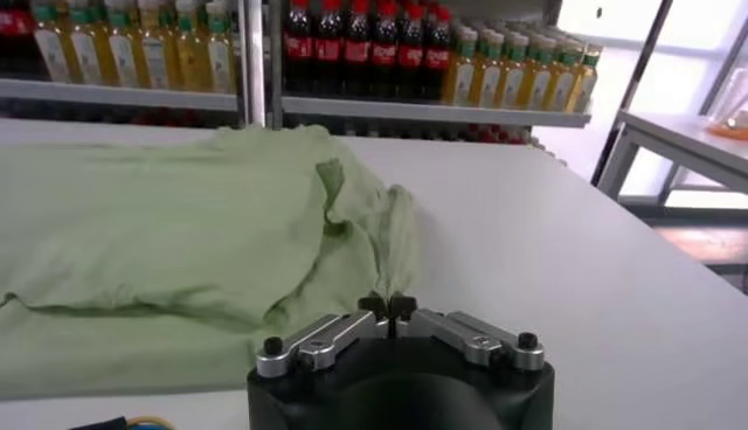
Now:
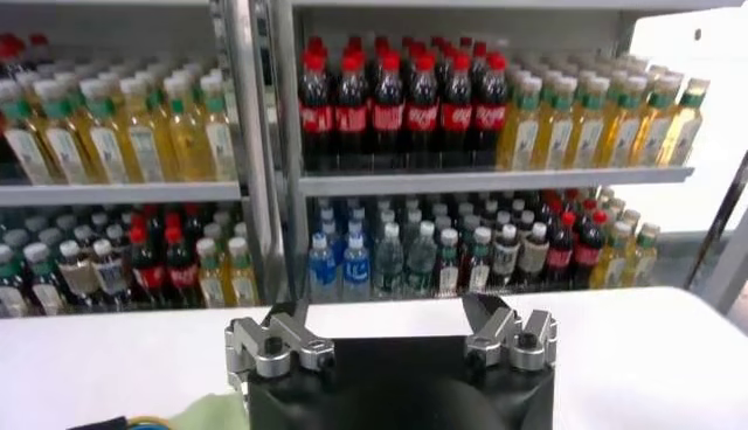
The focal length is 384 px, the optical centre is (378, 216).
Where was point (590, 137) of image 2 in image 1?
[513, 83]
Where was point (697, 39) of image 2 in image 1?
[598, 16]
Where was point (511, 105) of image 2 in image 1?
[454, 52]
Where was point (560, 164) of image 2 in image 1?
[490, 103]
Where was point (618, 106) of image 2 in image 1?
[536, 60]
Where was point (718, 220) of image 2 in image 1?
[602, 156]
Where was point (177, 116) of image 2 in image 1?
[184, 33]
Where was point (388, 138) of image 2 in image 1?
[356, 69]
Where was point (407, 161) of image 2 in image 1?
[370, 90]
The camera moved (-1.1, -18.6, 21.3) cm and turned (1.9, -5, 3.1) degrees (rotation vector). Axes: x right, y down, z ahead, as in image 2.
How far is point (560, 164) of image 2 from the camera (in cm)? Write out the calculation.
Match in image 1: (490, 103)
Lens distortion: small
With the camera's turn undone = (490, 103) rotated by (-1.9, 5, -3.1) degrees = (520, 107)
Shift in y = 107 − 164 = -57 px
Pixels from centre = 107 − 216 = -109 px
Depth = (focal length × move down − pixels from centre × move ahead) ÷ shift = (384 × (-18.6) − (-109) × 21.3) ÷ (-57) = (-7142.4 − (-2321.7)) ÷ (-57) = -4820.7 ÷ (-57) = 84.6 cm
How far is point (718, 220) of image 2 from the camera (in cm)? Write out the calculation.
Match in image 1: (602, 156)
Lens distortion: small
With the camera's turn undone = (602, 156) rotated by (-1.9, 5, -3.1) degrees = (645, 152)
Shift in x = 645 − 718 = -73 px
Pixels from centre = 645 − 378 = 267 px
Depth = (focal length × move right − pixels from centre × move ahead) ÷ shift = (384 × (-1.1) − 267 × 21.3) ÷ (-73) = (-422.4 − 5687.1) ÷ (-73) = -6109.5 ÷ (-73) = 83.7 cm
